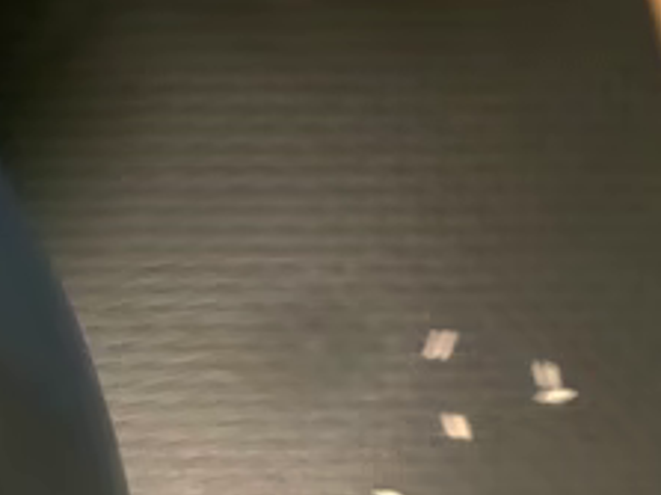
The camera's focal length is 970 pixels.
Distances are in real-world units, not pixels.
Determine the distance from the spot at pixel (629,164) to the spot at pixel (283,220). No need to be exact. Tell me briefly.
About 8cm.
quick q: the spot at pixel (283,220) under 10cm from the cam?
No
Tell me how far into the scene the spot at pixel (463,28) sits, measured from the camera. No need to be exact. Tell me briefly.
Somewhere near 23cm.
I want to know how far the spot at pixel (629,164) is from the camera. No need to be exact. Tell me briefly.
Looks like 24cm.
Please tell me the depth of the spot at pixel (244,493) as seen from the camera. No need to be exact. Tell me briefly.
Roughly 23cm from the viewpoint.
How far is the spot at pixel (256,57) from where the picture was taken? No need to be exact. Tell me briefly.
Close to 22cm.
